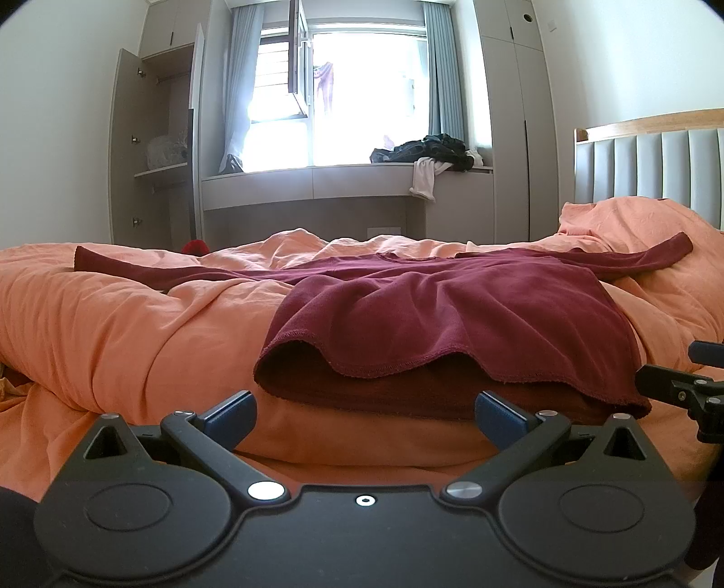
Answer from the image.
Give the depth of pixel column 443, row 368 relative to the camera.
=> 0.23 m
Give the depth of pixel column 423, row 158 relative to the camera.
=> 1.90 m
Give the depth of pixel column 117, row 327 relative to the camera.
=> 0.26 m
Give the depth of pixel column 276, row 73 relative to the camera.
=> 2.16 m
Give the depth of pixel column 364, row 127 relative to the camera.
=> 2.54 m
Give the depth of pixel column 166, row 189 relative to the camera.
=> 2.15 m
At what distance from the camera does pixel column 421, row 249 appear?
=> 0.77 m
